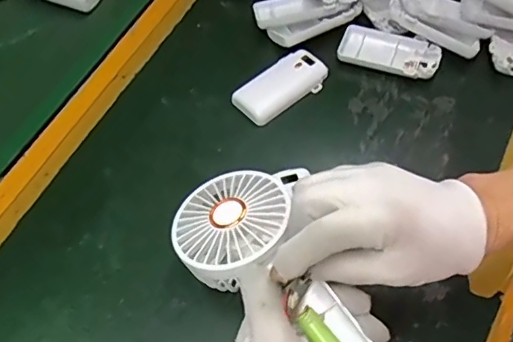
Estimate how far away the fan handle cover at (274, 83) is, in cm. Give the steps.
Endpoints: (241, 112), (322, 62)
Actual size ≈ 9.2 cm
Size in the image = sqrt((322 - 241)^2 + (112 - 62)^2) = 95 px
Focal length ≈ 510 px
Distance from the camera = focal length * actual size / size in the image = 510 * 9.2 / 95 = 49.4 cm
